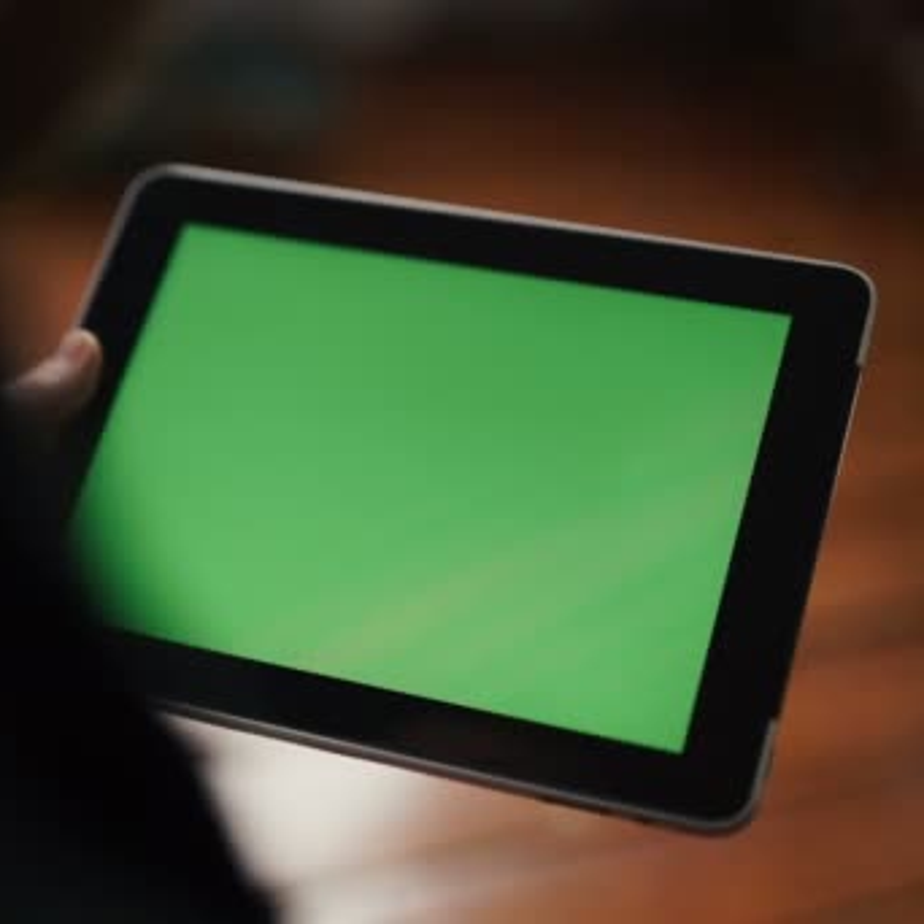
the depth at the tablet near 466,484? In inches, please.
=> 35.9
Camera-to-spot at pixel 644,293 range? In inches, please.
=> 36.4
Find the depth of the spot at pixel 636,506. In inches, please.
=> 35.2
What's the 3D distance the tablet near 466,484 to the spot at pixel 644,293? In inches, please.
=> 3.4
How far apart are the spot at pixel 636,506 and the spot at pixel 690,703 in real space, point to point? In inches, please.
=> 2.8
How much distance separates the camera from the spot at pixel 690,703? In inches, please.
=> 33.8
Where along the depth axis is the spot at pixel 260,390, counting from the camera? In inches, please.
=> 37.3
